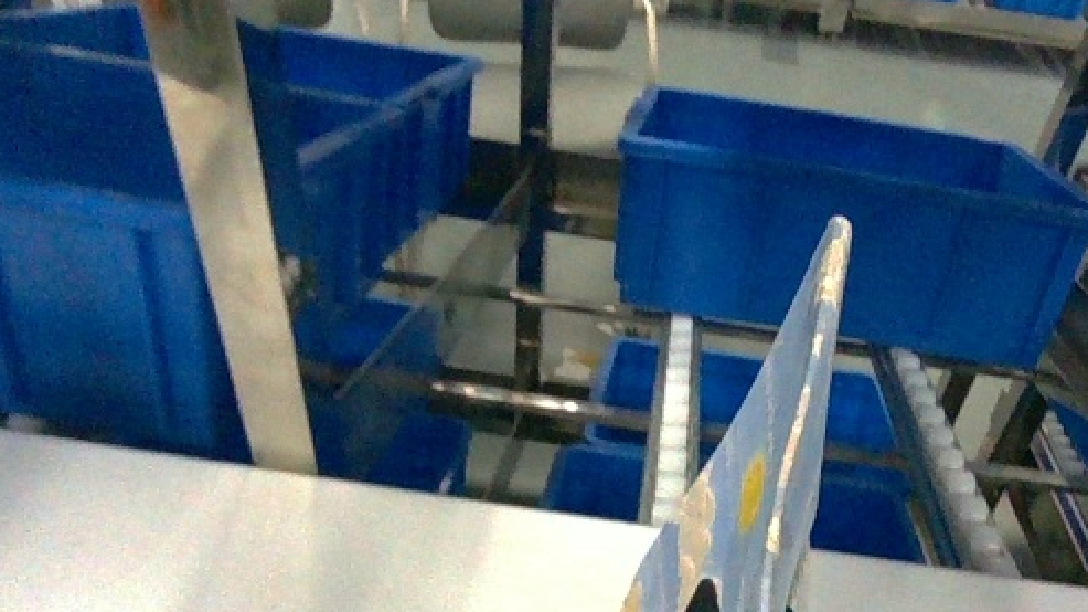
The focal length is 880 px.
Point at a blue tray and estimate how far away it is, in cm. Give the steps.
Location: (974, 237)
Edge pixels: (623, 191), (1076, 266)
Span in the image = sqrt((1076 - 623)^2 + (266 - 191)^2) = 459 px
True span: about 44.0 cm
Depth = focal length * true span / span in the image = 880 * 44.0 / 459 = 84.4 cm
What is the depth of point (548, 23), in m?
1.004
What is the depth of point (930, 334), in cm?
88.8
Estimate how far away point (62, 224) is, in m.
0.500
